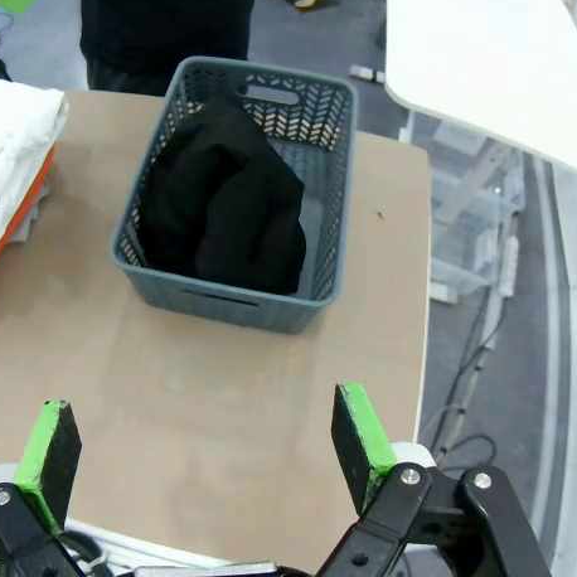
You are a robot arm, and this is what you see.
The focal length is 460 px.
Q1. The crumpled black garment: how wide?
A1. 164 mm

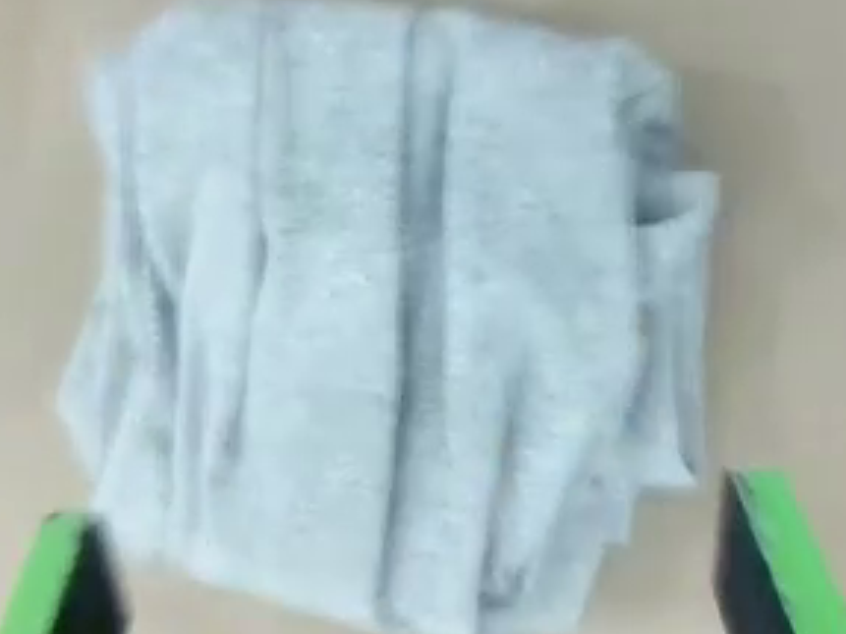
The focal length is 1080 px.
Q2. The light grey garment: how wide?
A2. 173 mm

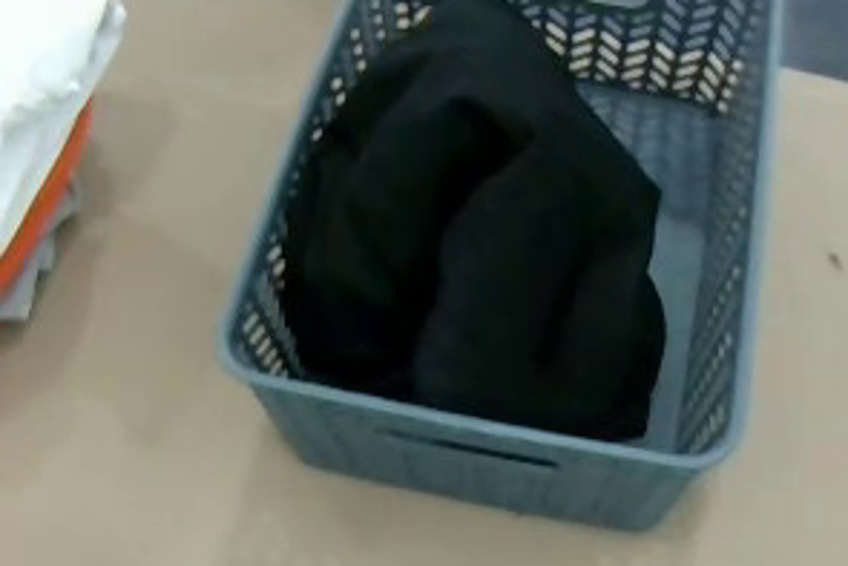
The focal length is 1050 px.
Q3. The black garment: how wide?
A3. 164 mm

